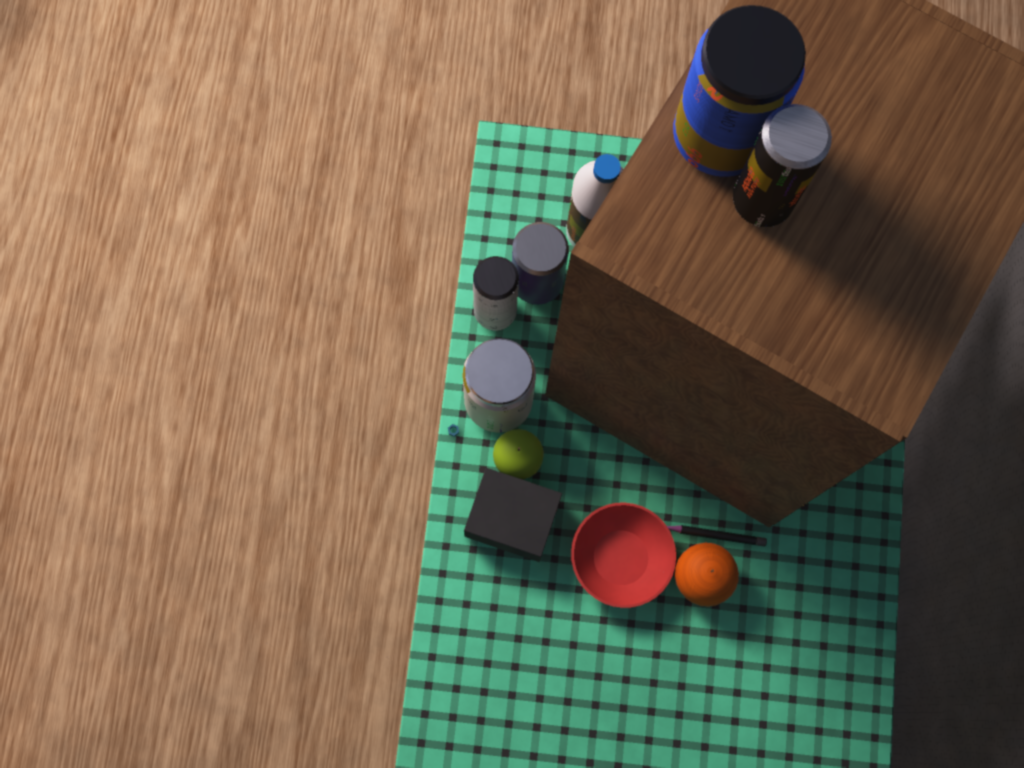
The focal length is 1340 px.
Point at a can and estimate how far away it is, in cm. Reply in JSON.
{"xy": [495, 292], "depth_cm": 152.4}
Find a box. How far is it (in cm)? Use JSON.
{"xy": [512, 514], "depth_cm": 154.1}
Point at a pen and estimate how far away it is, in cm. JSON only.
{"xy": [719, 535], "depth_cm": 158.6}
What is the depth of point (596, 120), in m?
2.477
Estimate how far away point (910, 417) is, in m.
1.098
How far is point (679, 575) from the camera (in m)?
1.537
